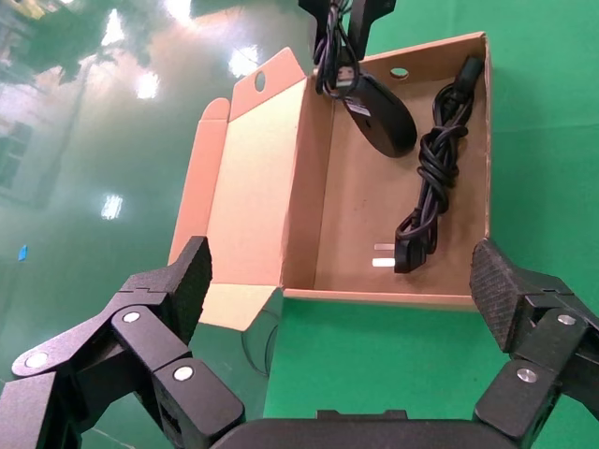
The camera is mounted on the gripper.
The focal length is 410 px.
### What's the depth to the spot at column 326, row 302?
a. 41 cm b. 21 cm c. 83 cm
a

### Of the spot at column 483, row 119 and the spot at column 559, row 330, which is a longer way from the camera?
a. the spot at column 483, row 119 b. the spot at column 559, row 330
a

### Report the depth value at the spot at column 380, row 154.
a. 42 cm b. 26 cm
a

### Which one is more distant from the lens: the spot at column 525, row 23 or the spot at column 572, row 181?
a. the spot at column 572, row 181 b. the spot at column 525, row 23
b

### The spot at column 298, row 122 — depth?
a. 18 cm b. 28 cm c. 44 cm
c

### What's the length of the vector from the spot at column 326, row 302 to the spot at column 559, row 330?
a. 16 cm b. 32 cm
b

